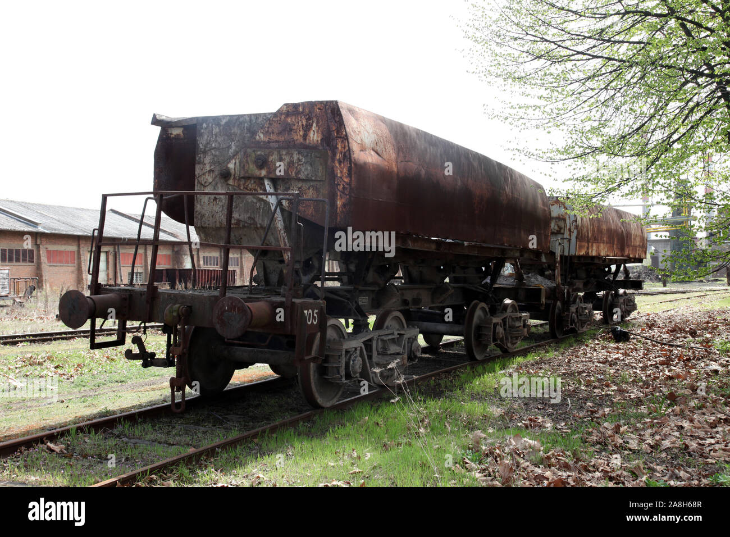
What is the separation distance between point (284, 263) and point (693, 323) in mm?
12678

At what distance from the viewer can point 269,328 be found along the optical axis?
5539 mm

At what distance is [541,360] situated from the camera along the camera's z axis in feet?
33.0

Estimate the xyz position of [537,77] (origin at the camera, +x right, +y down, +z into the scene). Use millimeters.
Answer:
(3304, -3660, 10227)

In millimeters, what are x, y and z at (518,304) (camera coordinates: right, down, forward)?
(3739, 885, 13016)

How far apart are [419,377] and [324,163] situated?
3676mm

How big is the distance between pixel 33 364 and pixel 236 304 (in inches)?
240

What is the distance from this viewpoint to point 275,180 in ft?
21.4

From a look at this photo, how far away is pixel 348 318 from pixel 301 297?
108 cm

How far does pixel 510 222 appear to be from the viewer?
9.59m

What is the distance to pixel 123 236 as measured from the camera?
28.1m

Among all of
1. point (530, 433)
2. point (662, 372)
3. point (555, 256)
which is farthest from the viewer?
point (555, 256)

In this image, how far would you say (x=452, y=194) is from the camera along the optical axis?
25.3 ft

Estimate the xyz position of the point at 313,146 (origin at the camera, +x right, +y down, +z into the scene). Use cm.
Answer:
(-60, -142, 624)

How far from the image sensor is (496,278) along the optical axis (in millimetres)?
10500

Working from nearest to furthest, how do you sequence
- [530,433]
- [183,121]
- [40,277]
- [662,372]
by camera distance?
[530,433] → [183,121] → [662,372] → [40,277]

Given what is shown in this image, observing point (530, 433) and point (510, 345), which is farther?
point (510, 345)

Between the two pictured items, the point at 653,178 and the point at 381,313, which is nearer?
the point at 381,313

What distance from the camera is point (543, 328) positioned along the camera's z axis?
1590 centimetres

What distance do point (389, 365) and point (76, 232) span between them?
2548cm

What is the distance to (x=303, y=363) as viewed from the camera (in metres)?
5.61

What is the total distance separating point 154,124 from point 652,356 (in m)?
9.31

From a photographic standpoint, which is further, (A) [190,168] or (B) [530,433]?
(A) [190,168]
